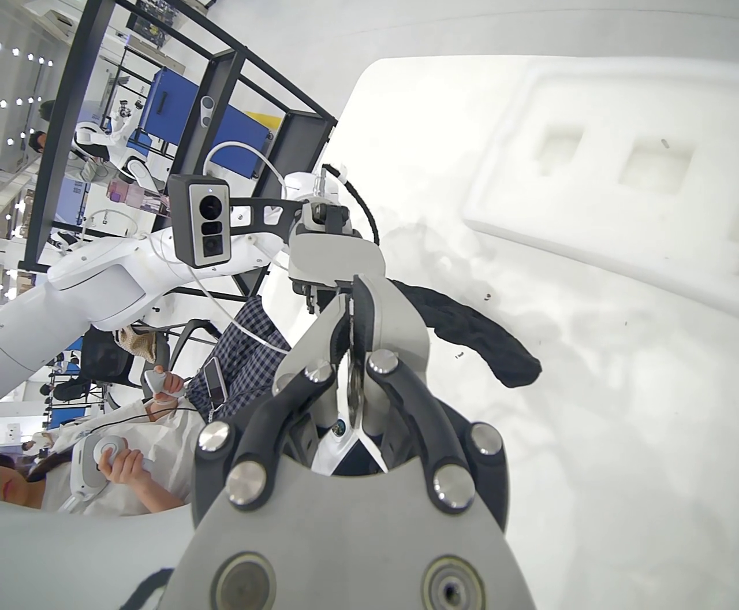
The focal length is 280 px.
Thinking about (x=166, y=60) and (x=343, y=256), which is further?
(x=166, y=60)

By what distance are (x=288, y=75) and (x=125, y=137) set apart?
1.503m

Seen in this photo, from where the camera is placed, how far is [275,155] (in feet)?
4.043

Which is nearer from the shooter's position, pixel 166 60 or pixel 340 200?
pixel 340 200

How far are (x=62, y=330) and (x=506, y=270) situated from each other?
1.872 ft

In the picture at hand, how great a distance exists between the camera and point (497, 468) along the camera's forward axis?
0.062m

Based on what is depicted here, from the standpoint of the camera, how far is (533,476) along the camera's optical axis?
28.3 cm

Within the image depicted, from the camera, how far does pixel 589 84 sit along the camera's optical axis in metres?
0.264

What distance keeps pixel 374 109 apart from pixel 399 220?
0.254 meters

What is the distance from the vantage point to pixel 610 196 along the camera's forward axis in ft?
0.817

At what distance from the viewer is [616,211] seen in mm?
244

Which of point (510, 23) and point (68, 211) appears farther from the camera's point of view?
point (68, 211)

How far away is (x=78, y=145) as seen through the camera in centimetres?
207.0

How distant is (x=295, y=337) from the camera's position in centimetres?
58.2

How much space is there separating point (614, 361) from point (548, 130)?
0.257 metres

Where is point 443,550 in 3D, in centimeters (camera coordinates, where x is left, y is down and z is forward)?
(-1.5, 4.6, 4.6)

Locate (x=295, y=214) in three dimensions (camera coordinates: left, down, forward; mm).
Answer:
(64, -79, 274)
